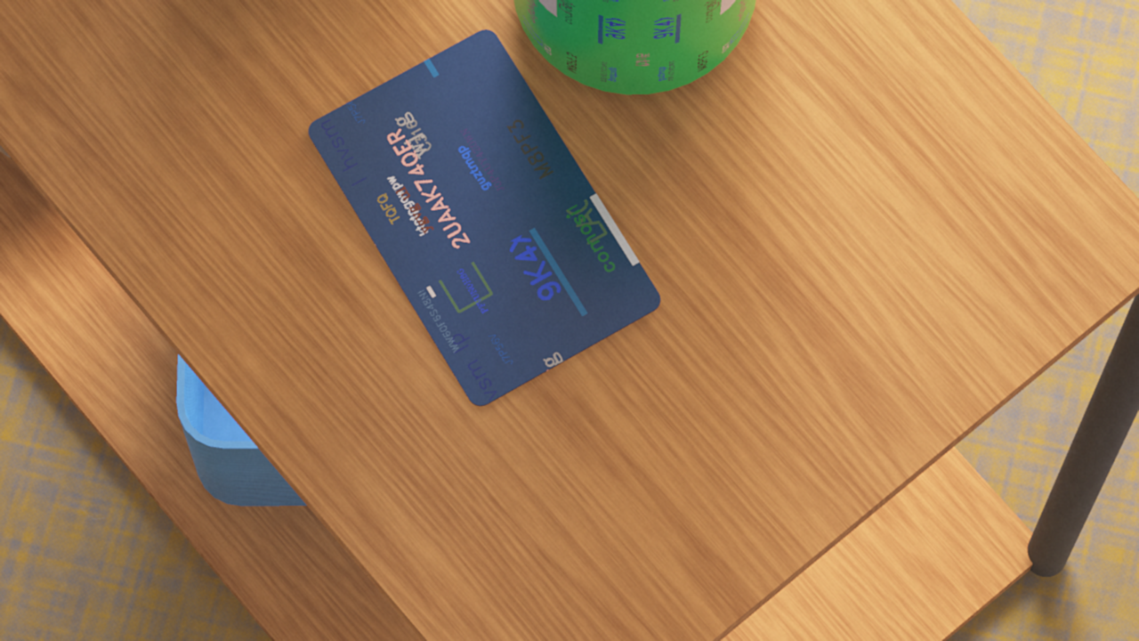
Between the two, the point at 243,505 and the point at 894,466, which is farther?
the point at 243,505

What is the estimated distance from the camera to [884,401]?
0.949 metres

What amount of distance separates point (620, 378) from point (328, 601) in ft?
0.998

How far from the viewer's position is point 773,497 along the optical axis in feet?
3.087

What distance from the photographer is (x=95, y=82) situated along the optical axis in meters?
0.975

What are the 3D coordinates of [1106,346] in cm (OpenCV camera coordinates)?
(17.5, 0.9, 126.6)

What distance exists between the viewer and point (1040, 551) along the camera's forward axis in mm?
1219

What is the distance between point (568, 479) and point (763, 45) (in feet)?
0.406

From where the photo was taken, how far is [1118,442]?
110.0cm

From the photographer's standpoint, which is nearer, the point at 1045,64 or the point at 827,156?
the point at 827,156

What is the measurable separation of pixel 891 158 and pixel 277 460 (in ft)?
0.559

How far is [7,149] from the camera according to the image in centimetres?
97.1

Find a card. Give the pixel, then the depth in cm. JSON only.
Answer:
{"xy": [483, 217], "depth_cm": 96.3}

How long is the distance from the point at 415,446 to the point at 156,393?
1.059ft

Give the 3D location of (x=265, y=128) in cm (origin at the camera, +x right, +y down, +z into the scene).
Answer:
(-7.6, -4.8, 97.1)

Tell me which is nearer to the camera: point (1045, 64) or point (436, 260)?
point (436, 260)

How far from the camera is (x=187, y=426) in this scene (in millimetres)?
1181

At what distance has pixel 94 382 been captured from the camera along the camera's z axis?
125.4 centimetres
